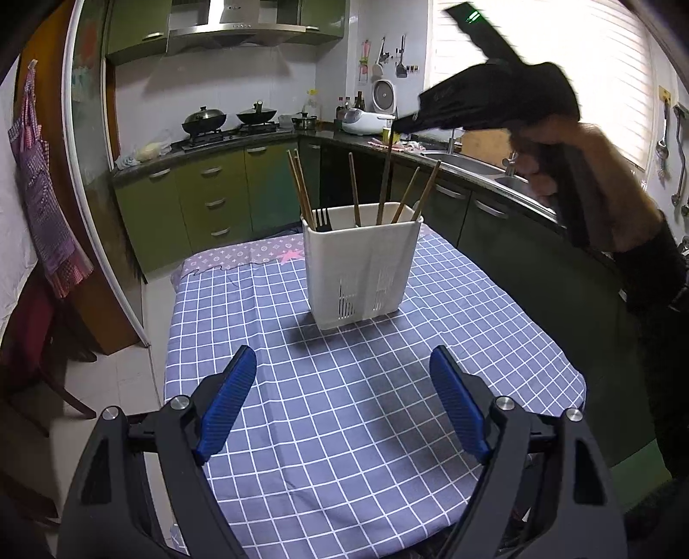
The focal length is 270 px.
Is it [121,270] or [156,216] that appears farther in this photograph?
[156,216]

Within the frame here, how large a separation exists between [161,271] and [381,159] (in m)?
1.598

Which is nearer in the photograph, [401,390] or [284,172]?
[401,390]

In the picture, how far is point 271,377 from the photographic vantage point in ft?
1.018

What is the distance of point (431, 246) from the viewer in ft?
1.920

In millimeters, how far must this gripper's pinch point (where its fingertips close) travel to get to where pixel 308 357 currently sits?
224

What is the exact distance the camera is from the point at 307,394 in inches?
11.63

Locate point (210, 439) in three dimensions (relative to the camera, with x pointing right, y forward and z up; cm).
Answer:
(-4.3, 6.7, -5.1)

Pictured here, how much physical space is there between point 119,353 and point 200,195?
109.2 centimetres

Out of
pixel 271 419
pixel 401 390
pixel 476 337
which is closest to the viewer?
pixel 271 419

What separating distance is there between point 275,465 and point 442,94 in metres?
0.364

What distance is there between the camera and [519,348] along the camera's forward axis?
34.9cm

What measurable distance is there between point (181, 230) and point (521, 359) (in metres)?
1.836

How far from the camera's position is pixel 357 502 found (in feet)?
0.636

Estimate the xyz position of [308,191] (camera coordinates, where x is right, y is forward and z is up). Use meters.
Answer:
(-0.239, 1.810, 0.650)

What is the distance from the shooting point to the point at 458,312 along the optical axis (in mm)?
414

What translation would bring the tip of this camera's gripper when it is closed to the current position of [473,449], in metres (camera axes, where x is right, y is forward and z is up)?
(0.042, -0.066, -0.019)

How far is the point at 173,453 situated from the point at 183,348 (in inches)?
13.29

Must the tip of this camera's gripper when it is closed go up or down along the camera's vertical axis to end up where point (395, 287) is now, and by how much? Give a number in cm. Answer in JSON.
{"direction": "up", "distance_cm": 2.6}

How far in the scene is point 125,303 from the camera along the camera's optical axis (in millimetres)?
944

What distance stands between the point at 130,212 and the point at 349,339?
1.629 meters

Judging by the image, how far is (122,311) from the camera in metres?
0.983

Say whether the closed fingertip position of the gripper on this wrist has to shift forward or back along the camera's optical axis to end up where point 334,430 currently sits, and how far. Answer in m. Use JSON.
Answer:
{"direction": "forward", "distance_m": 0.130}

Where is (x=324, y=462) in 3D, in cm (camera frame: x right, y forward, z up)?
(-1.8, 23.0, -18.8)

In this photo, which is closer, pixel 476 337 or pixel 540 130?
pixel 540 130

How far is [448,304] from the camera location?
1.416 feet

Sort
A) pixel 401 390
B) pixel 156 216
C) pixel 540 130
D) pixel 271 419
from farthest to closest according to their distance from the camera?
pixel 156 216, pixel 401 390, pixel 271 419, pixel 540 130
